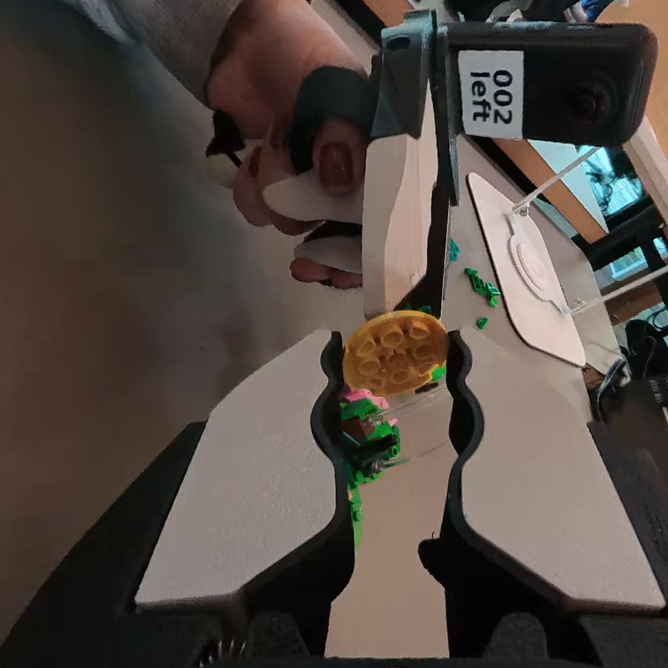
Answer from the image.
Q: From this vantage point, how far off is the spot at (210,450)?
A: Estimated at 0.090 metres.
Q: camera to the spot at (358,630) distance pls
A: 0.200 metres or so.
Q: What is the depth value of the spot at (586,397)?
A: Its depth is about 0.492 metres.
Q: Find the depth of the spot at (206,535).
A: It's roughly 0.073 metres from the lens.
